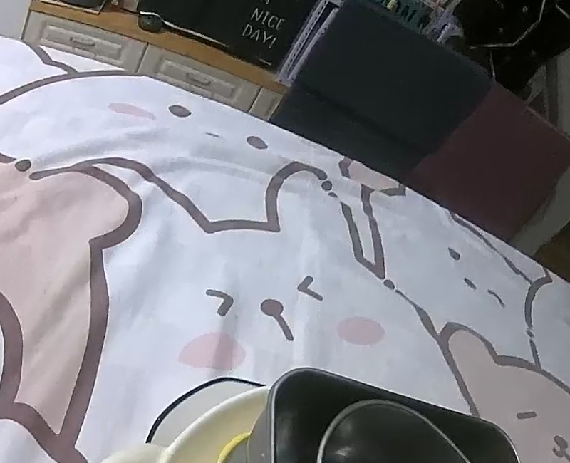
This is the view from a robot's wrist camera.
How far are the cloth @ x=2, y=294 and the cream dish @ x=187, y=458 from each other? -> 17.1cm
How far are the surface at x=146, y=248 and the surface at x=1, y=40 from each other? -> 35.2cm
How far are the surface at x=162, y=73 and the surface at x=371, y=407 from each other? -> 210.6cm
